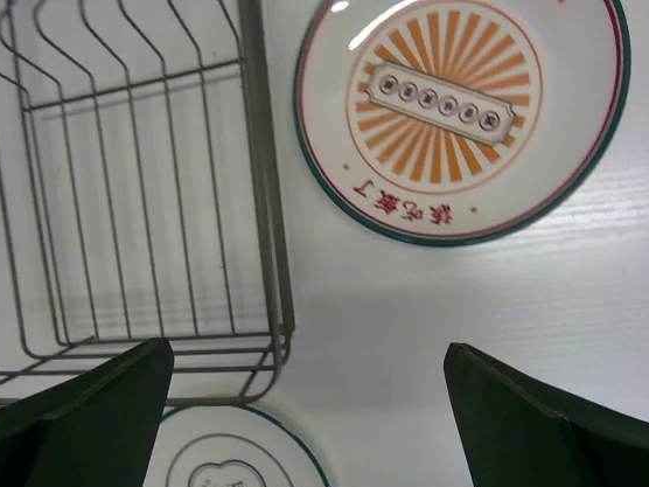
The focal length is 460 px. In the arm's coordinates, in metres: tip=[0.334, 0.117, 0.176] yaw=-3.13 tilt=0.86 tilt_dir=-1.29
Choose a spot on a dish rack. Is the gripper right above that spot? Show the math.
Dish rack: at (106, 125)
Where the gripper would land: (384, 306)
Gap right in the image: about -0.219 m
Gap up in the image: about 0.143 m
Image right, in the arm's axes = (cos(yaw), sin(yaw)) = (cos(-3.13), sin(-3.13)) = (-1.000, -0.012)
Image up, in the arm's axes = (-sin(yaw), cos(yaw)) = (0.012, -1.000)
Move = gap right * image right + gap up * image up = -0.219 * (-1.000, -0.012) + 0.143 * (0.012, -1.000) = (0.221, -0.140) m
New position = tip + move = (0.334, 0.117) + (0.221, -0.140) = (0.555, -0.023) m
Length of the move = sqrt(0.221^2 + (-0.140)^2) = 0.262 m
Lined up (within 0.02 m)? 0.262 >= 0.02, so no
